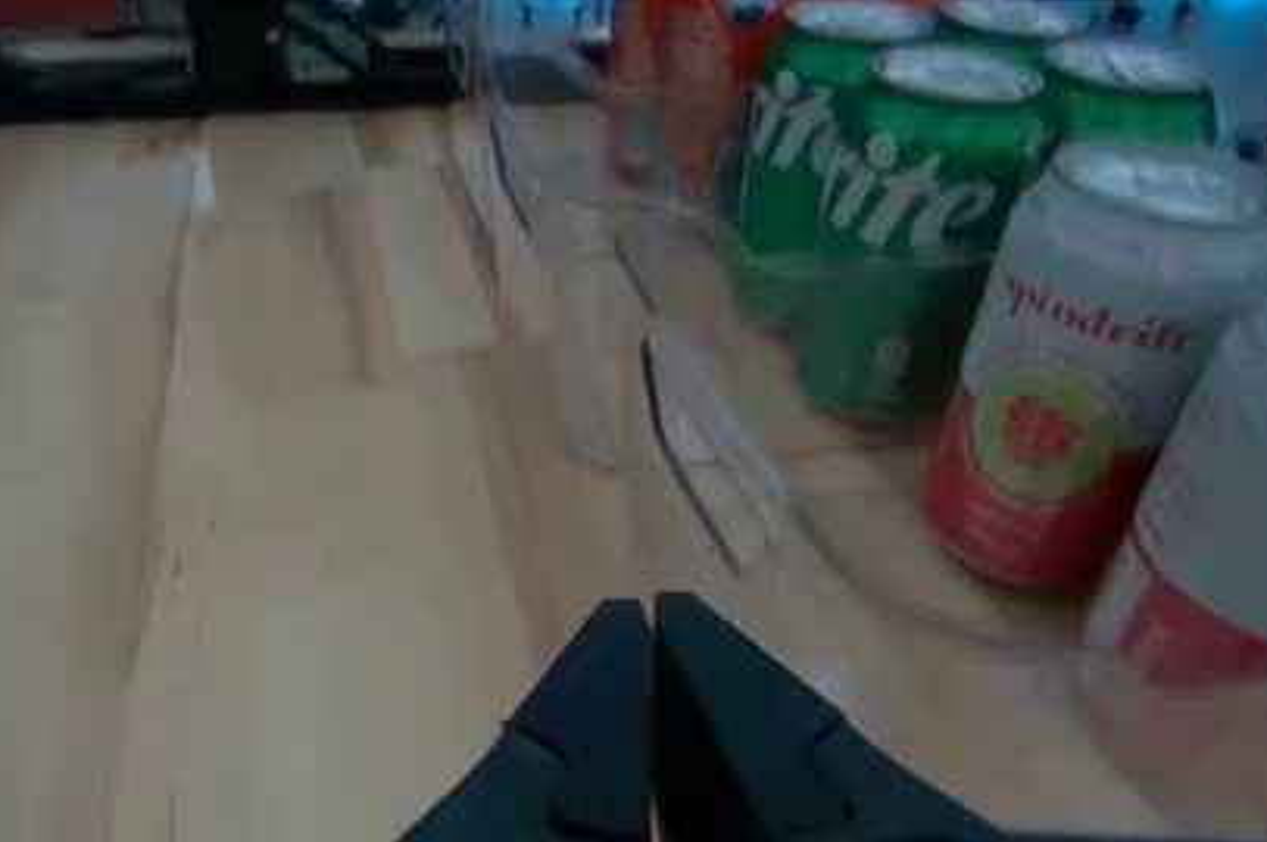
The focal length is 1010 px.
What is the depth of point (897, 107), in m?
0.327
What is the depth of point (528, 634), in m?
0.298
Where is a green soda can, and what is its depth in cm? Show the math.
Pixel: (940, 148)
Opposite edges: (835, 411), (977, 51)
Size in the image = √((977 - 835)² + (411 - 51)²) = 387 px
True size ≈ 13.1 cm
Distance from the camera = focal length × true size / size in the image = 1010 × 13.1 / 387 = 34.2 cm
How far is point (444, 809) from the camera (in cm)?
6.2
